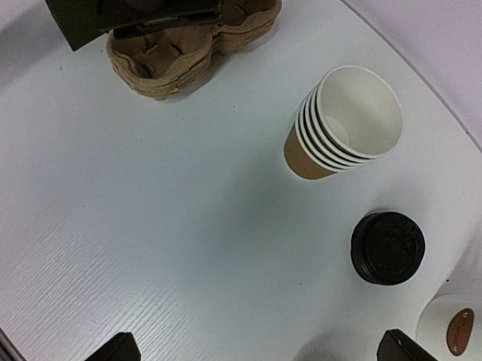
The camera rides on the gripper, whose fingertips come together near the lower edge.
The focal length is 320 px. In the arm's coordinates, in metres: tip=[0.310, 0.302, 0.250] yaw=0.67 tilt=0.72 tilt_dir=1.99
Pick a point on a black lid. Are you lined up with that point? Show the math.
Black lid: at (387, 238)
Going straight down, the gripper lands at: (211, 291)
Error right in the picture ≈ 0.201 m
Error up in the picture ≈ 0.052 m
Picture right, in the arm's axes = (cos(yaw), sin(yaw)) = (cos(0.67), sin(0.67)) = (0.784, 0.621)
Picture up, in the arm's axes = (-sin(yaw), cos(yaw)) = (-0.621, 0.784)
Move = error right × picture right + error up × picture up = 0.201 × (0.784, 0.621) + 0.052 × (-0.621, 0.784) = (0.125, 0.166) m
Target = tip + move = (0.310, 0.302) + (0.125, 0.166) = (0.435, 0.468) m
Length of the move = √(0.125² + 0.166²) = 0.208 m
Lined up (within 0.02 m)? 0.208 ≥ 0.02, so no
